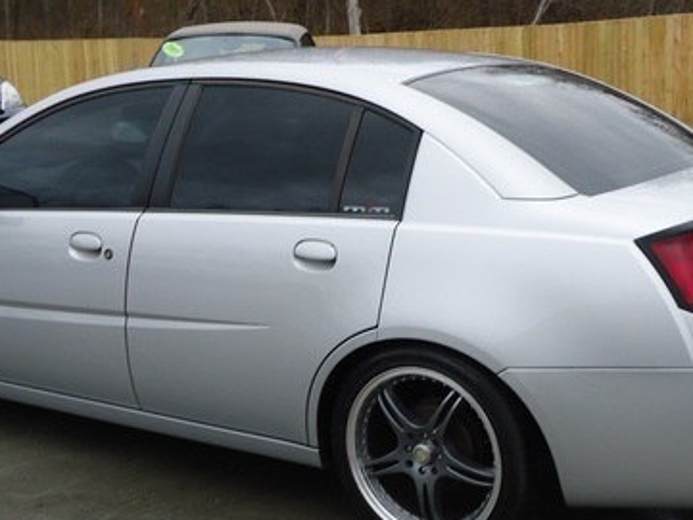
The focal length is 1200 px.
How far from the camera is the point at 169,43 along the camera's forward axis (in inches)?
493

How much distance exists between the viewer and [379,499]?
3.68 meters

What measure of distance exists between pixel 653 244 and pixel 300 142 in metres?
1.26

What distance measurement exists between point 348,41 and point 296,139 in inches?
763

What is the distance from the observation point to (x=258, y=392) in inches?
151

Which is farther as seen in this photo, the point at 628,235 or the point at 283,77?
the point at 283,77

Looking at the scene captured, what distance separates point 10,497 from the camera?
4.20 m

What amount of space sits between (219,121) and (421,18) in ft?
92.9

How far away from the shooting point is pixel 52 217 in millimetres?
4373

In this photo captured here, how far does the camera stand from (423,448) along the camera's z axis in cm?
355

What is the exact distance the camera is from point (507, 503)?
11.1 ft

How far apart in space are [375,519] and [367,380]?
442 millimetres

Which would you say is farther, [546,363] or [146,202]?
[146,202]

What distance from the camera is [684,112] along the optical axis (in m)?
20.1

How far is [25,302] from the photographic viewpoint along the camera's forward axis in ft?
14.4

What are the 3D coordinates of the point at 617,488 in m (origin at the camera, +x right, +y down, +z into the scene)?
(0.74, 0.62, 3.28)

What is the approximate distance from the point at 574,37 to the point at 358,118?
1798 cm

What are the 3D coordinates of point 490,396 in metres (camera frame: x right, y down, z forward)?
(0.40, 0.38, 3.34)

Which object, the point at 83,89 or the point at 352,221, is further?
the point at 83,89

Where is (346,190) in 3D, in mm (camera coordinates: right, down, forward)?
(0, -214, 3734)

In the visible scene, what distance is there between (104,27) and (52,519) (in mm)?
37087
